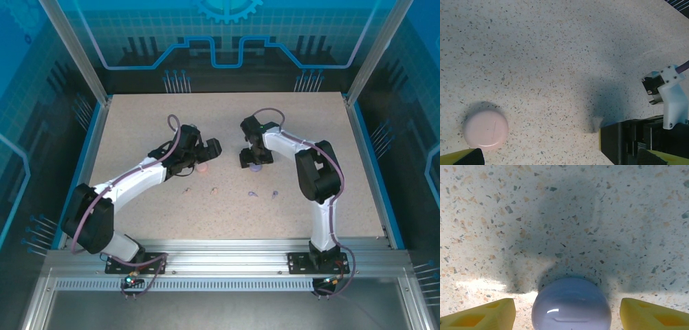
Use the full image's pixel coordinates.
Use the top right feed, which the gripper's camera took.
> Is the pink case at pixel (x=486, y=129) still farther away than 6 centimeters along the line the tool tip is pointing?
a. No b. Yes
b
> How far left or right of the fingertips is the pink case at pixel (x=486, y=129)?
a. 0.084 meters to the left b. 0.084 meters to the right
a
